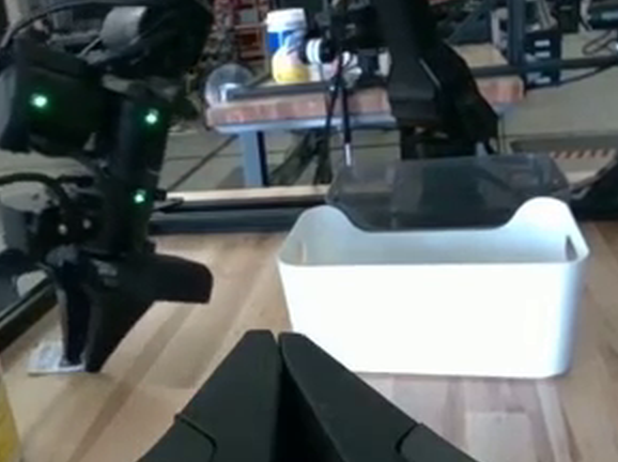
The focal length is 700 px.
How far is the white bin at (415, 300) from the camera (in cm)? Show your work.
Physical size: about 17.7 cm
Opposite edges: (283, 287), (580, 287)
Apparent size = 580 - 283 = 297 px
Depth = focal length * physical size / apparent size = 700 * 17.7 / 297 = 41.7 cm
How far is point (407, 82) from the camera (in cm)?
67.5
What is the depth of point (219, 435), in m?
0.070
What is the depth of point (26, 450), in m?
0.438
